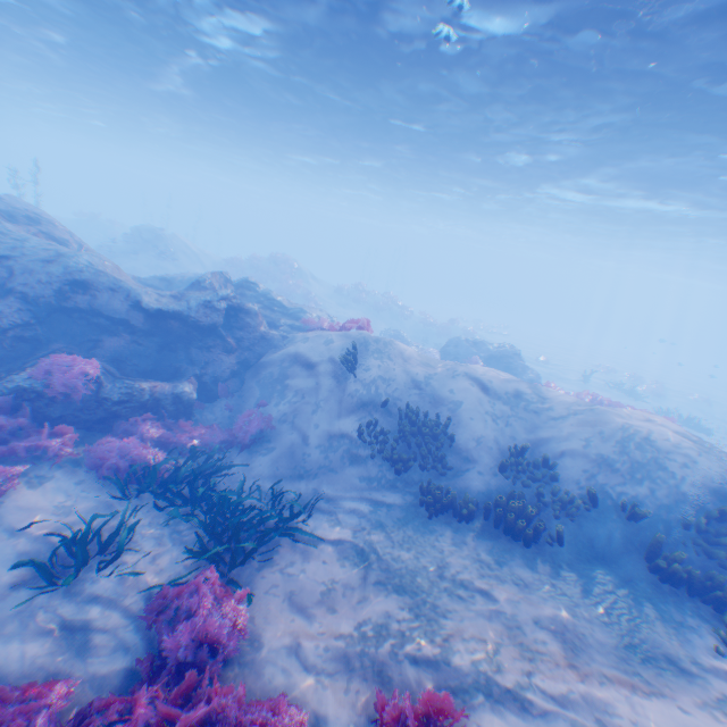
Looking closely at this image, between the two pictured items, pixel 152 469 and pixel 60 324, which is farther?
pixel 60 324

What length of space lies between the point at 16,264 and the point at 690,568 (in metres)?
17.4

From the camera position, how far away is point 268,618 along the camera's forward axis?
5.93 meters

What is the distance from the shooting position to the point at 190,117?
86.6ft

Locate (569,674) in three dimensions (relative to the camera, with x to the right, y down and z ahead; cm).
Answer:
(286, 431, 504)

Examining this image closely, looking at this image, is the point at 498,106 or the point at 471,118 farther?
the point at 471,118

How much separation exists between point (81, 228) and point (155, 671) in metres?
44.0

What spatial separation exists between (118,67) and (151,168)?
184 feet

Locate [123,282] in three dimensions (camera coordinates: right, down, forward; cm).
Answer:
(-723, -244, 1094)

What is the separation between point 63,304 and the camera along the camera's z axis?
1017 cm

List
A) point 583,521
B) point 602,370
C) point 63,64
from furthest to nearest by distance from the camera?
point 602,370 > point 63,64 > point 583,521

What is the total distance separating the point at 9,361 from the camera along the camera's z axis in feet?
30.2

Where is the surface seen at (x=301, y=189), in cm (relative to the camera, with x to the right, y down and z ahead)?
(-870, -2449, 5106)

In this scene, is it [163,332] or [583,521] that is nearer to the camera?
[583,521]

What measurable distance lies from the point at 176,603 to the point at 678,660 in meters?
7.72

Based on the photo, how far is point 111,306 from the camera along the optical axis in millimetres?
10625

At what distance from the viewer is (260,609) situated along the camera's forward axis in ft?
19.9

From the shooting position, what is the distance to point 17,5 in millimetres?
14977

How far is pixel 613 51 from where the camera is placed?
1027 cm

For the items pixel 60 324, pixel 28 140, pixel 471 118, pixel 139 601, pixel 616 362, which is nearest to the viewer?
pixel 139 601

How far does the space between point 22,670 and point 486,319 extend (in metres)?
59.2

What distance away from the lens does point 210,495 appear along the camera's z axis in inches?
327

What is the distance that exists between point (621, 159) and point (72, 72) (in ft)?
103
